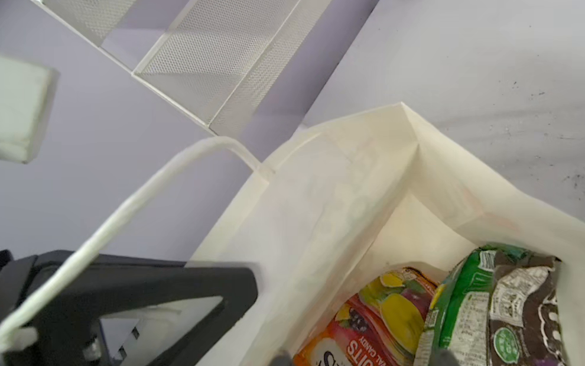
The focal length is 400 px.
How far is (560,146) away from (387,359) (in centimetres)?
26.4

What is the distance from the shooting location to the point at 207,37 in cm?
52.9

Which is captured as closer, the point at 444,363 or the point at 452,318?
the point at 444,363

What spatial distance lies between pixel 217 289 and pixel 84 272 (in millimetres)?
48

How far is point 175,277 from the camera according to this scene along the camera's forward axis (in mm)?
168

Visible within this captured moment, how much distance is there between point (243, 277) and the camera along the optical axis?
182 millimetres

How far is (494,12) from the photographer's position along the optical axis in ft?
1.614

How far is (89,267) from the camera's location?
0.165 metres

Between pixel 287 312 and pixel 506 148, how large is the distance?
0.326m

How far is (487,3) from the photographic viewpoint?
1.659 ft

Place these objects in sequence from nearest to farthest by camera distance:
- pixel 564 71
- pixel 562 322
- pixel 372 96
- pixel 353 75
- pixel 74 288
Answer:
pixel 74 288 < pixel 562 322 < pixel 564 71 < pixel 372 96 < pixel 353 75

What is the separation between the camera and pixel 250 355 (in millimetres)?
198

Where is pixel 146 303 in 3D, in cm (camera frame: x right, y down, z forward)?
(-5.1, 4.0, 16.1)

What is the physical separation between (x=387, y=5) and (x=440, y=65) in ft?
0.609

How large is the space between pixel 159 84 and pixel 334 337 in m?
0.354

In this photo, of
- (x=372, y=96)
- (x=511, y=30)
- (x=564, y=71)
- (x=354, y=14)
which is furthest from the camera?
(x=354, y=14)

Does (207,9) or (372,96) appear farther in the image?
(372,96)

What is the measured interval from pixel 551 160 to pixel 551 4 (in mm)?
212

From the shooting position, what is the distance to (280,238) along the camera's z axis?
189mm

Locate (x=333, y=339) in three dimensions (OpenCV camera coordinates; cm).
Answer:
(3.8, 12.3, 34.8)

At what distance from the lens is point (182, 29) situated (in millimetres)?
514

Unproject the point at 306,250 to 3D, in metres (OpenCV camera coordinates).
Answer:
(0.009, 0.029, 0.195)
